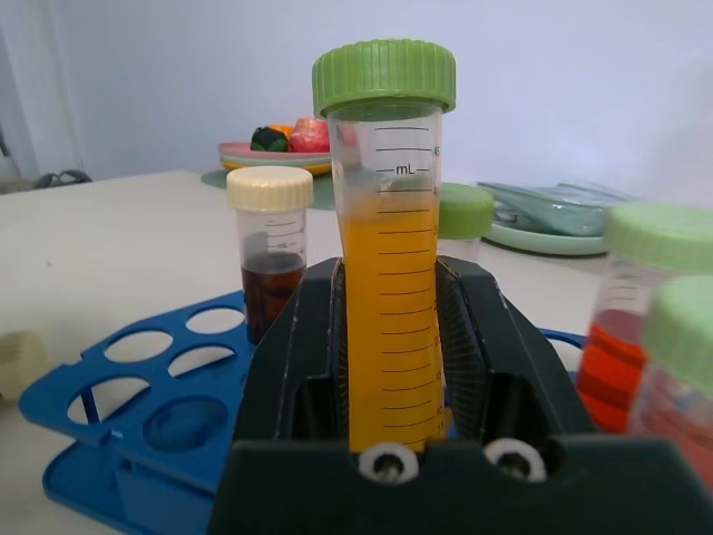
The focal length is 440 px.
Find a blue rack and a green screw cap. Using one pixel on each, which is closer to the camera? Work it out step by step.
Blue rack: at (142, 467), depth ≈ 13.2 cm
Green screw cap: at (382, 67), depth ≈ 8.2 cm
Depths: 8.2 < 13.2
Closer to the camera: green screw cap
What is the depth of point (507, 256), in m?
0.418
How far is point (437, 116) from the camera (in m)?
0.094
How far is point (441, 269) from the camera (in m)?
0.102
